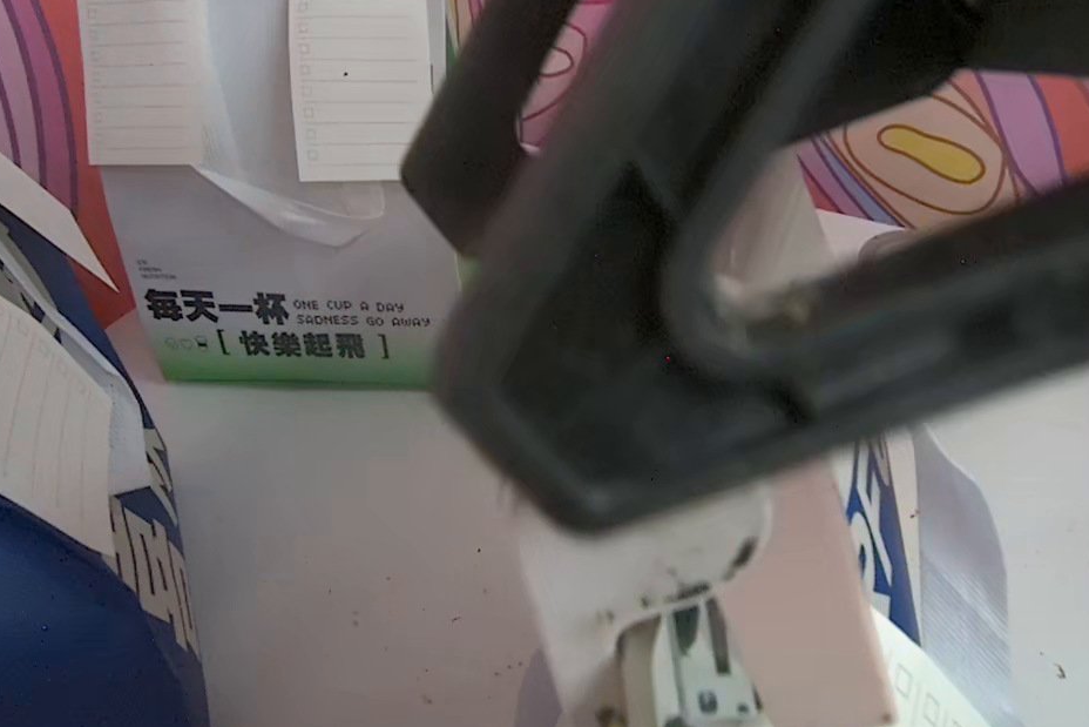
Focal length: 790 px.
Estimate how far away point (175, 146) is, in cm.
42.2
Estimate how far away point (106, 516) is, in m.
0.266
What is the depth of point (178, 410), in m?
0.497
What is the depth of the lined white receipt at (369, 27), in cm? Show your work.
Physical size ≈ 7.2 cm
Edge pixels: (288, 36), (427, 22)
Size in the image = √((427 - 288)² + (36 - 22)²) = 140 px
Depth = focal length × physical size / size in the image = 790 × 7.2 / 140 = 40.6 cm
